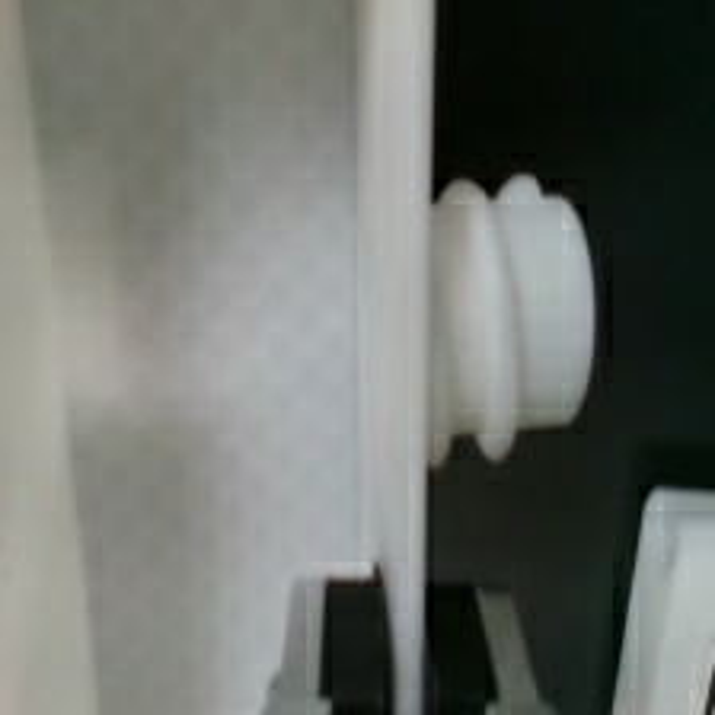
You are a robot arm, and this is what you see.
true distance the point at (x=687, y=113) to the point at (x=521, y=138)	0.038 m
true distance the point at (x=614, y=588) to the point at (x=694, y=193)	0.056 m
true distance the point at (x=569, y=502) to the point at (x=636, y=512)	0.018 m
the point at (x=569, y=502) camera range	0.121 m
